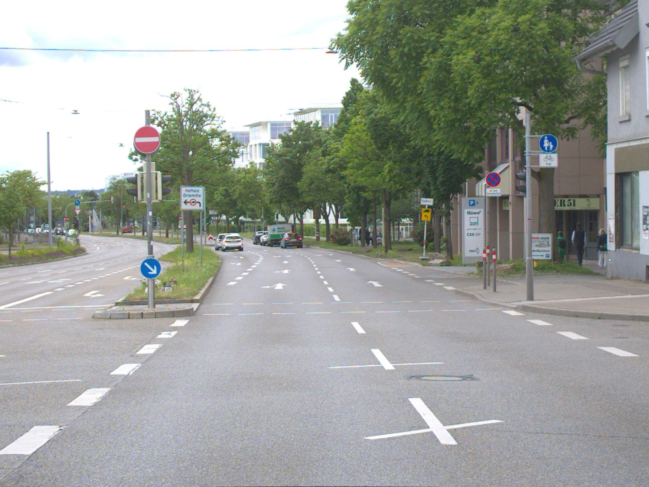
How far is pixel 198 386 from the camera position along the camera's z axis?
1475cm

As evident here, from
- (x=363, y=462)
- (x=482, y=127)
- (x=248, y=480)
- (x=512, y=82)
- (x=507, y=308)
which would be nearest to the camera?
(x=248, y=480)

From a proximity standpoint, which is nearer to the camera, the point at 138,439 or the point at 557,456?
the point at 557,456

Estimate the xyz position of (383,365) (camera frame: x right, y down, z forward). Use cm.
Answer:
(72, 148, 1692)

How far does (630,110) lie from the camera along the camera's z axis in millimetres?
38688

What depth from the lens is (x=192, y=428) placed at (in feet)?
37.0

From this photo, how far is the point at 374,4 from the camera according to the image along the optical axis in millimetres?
47698

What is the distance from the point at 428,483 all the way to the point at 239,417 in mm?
3531

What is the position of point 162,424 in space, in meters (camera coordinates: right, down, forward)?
(-1.34, 1.50, 11.56)

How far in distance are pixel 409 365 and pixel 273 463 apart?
762cm

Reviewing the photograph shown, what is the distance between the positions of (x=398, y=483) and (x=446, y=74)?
3725 centimetres

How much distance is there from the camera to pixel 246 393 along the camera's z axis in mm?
13922

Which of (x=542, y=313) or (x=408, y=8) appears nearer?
(x=542, y=313)

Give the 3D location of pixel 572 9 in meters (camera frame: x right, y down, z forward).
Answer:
(8.03, -7.49, 44.94)

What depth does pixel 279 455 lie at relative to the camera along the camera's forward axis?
9908mm

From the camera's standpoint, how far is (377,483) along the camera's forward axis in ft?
28.6

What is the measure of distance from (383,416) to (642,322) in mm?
13093

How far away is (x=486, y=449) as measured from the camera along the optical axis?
10.1 metres

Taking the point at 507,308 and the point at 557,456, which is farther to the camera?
the point at 507,308

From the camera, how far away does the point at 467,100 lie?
45.6m

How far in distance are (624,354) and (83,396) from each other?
7788mm

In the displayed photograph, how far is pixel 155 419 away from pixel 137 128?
734 inches

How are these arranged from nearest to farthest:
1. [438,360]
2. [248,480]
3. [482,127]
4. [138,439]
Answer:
[248,480], [138,439], [438,360], [482,127]
